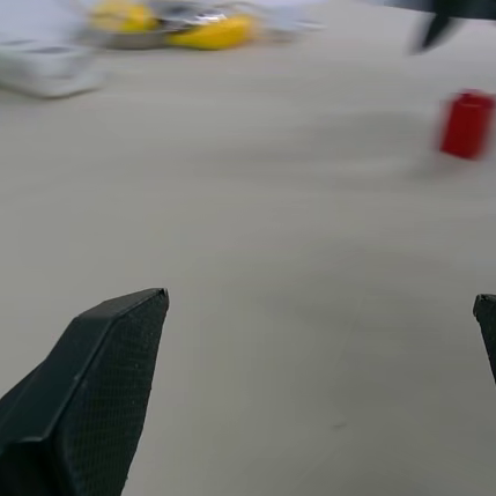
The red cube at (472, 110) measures 3 cm across.
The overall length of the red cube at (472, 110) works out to 5 cm.
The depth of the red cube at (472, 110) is 32 cm.
